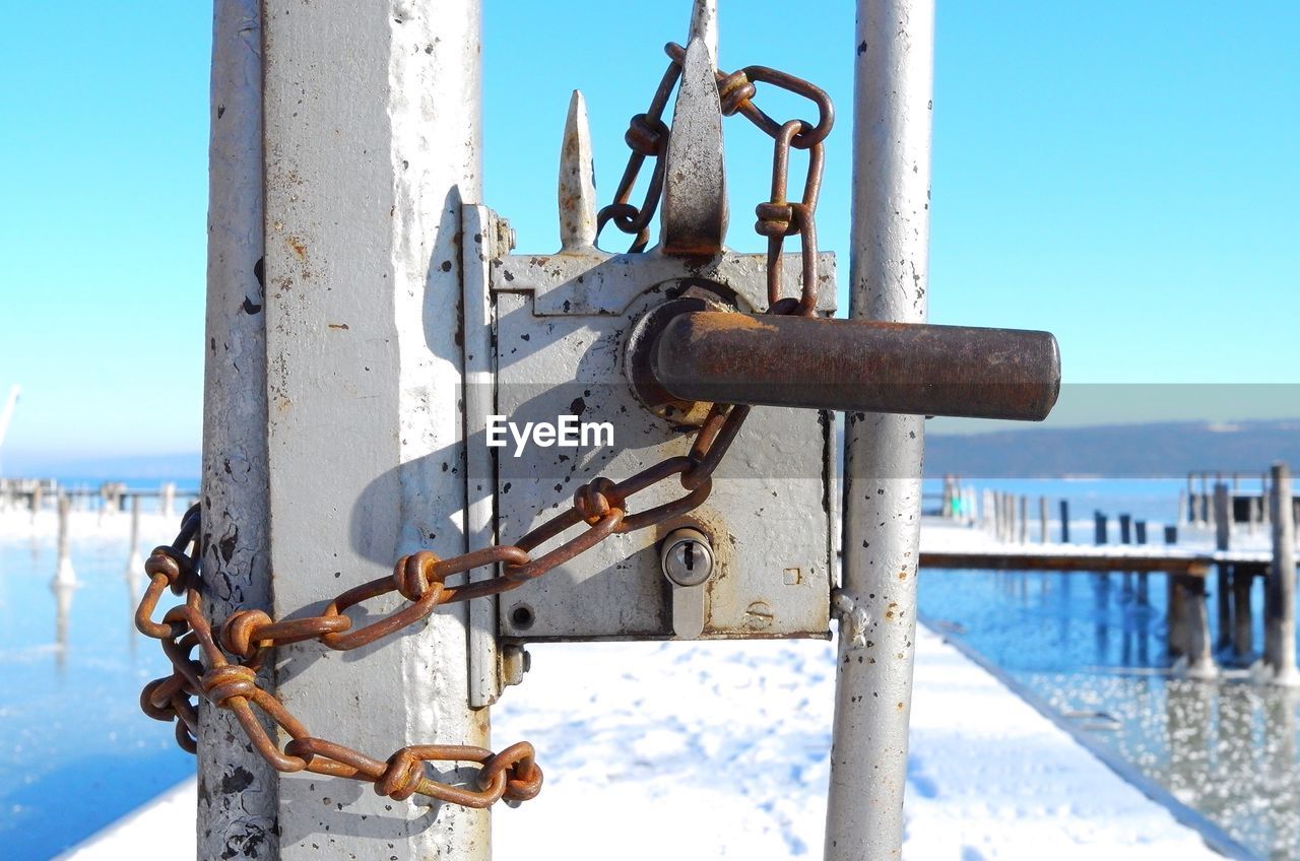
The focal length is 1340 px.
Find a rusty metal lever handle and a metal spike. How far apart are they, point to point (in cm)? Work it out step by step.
Rusty metal lever handle: at (858, 366), depth ~ 36.3 cm
Metal spike: at (695, 161), depth ~ 38.6 cm
Difference in the image plane ~ 7.4 cm
Depth difference = 38.6 - 36.3 = 2.3 cm
Total distance = sqrt(difference in the image plane**2 + depth difference**2) = sqrt(7.4**2 + 2.3**2) = 7.7 cm
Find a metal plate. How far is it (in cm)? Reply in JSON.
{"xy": [594, 388], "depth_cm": 40.9}
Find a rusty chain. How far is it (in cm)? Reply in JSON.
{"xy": [515, 558], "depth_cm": 37.4}
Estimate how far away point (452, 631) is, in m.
0.396
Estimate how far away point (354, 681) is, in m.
0.389
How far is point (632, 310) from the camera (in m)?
0.408
